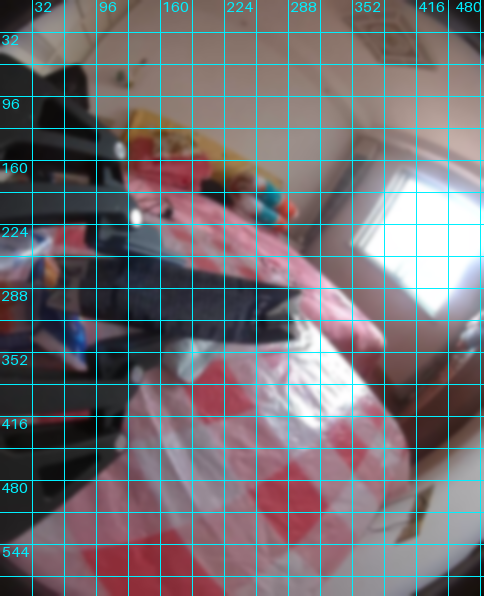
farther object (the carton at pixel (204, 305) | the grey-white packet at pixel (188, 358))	grey-white packet
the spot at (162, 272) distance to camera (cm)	10.0
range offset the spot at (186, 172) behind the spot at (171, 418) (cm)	148.1
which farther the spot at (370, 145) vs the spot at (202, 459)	spot at (370, 145)
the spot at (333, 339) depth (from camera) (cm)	83.4
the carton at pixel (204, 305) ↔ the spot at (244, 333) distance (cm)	2.4
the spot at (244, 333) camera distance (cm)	11.0
